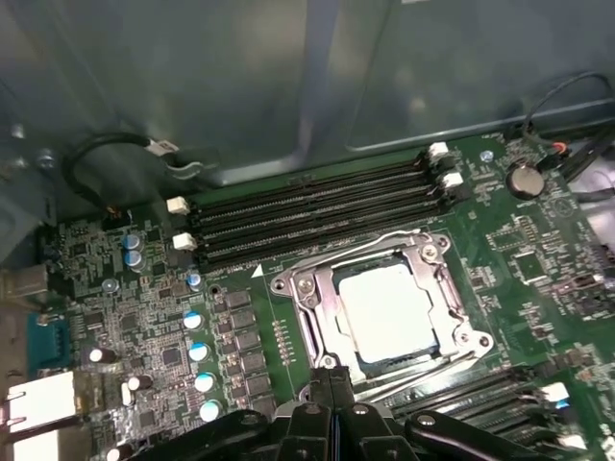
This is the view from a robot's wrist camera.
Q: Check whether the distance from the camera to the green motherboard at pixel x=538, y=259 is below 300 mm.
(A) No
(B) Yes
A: B
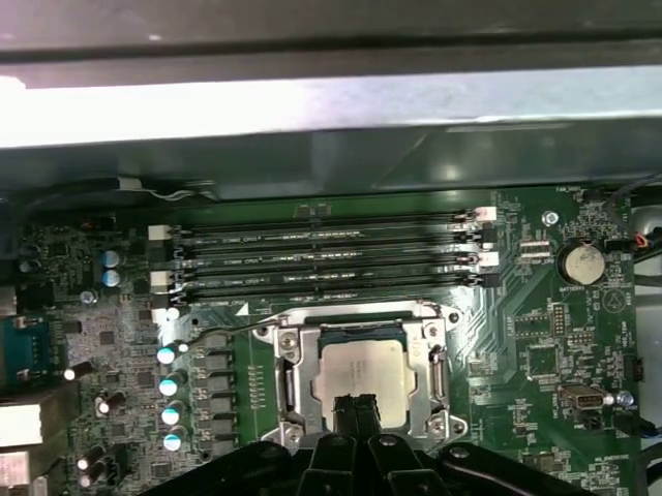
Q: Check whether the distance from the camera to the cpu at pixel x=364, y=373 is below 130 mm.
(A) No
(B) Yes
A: A
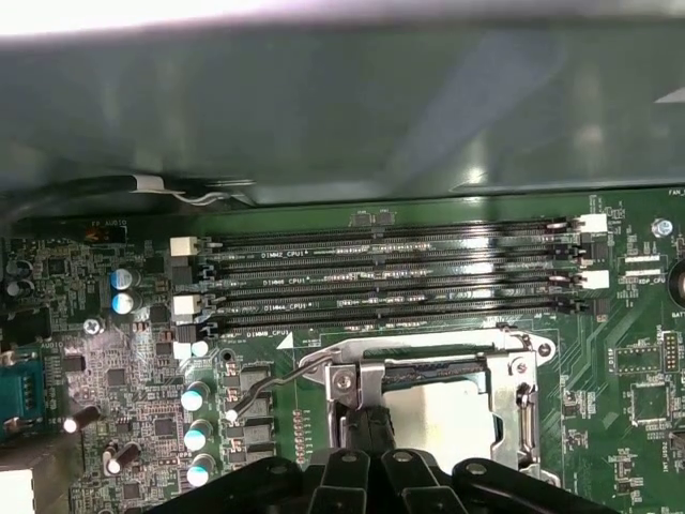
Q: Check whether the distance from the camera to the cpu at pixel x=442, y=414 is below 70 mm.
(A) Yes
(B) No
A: B
